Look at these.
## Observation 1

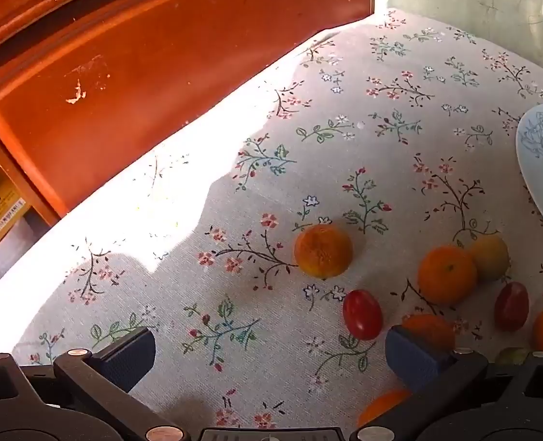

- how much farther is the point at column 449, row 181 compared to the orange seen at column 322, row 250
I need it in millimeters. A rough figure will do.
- 48 millimeters
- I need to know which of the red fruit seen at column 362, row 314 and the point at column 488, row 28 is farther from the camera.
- the point at column 488, row 28
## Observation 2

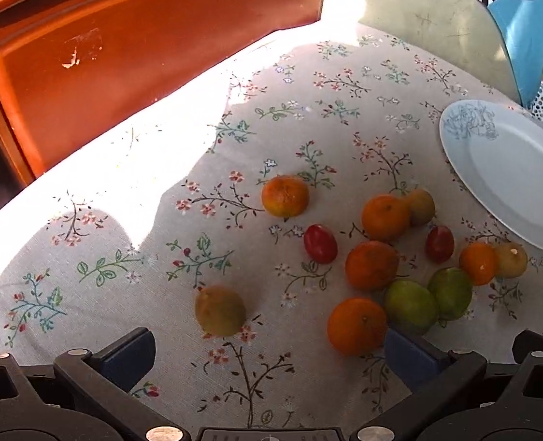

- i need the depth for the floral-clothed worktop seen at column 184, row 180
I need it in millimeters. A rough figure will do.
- 262 millimeters
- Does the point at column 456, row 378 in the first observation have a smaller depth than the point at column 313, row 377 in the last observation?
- yes
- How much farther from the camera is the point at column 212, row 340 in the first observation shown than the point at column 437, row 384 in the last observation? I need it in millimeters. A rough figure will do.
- 110 millimeters
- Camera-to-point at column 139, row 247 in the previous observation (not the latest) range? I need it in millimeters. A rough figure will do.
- 227 millimeters
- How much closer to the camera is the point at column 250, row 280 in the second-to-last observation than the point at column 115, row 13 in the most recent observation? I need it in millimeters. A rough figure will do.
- 33 millimeters
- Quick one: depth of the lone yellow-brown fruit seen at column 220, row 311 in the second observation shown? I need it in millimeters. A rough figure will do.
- 189 millimeters
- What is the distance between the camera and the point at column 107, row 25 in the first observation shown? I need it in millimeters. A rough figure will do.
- 206 millimeters
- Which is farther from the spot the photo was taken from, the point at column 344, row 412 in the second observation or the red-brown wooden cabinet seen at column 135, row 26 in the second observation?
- the red-brown wooden cabinet seen at column 135, row 26 in the second observation
